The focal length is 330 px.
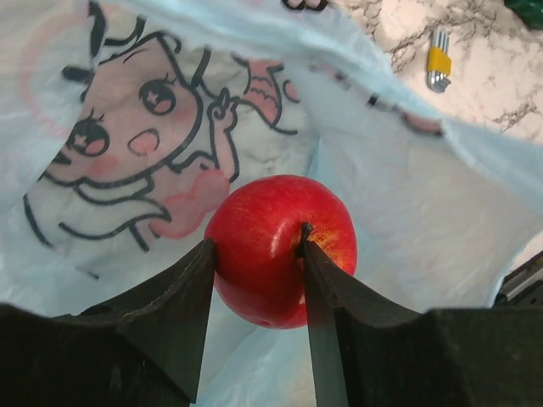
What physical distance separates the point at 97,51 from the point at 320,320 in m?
0.208

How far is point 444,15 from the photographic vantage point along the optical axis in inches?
13.59

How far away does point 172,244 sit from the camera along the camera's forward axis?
23.3cm

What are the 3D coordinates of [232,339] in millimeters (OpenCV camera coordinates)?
(-33, 104, 260)

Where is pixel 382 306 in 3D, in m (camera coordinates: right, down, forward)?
(0.025, 0.023, 0.077)

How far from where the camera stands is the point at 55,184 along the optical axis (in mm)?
199

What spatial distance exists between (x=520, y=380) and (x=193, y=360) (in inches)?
3.87

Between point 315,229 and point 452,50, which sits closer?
point 315,229

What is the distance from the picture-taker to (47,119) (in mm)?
194

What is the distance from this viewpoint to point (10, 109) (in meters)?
0.186

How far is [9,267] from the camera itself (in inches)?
7.54

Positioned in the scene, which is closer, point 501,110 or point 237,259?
point 237,259

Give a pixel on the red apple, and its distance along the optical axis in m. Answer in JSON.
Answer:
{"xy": [280, 250], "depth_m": 0.137}

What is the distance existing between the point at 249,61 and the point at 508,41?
13.91 inches

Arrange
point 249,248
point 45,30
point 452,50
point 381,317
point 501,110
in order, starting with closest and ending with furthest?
point 381,317 < point 249,248 < point 45,30 < point 452,50 < point 501,110

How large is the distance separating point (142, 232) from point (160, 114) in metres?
0.081

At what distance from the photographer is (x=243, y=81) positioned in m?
0.249

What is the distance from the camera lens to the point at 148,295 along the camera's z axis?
0.281 feet
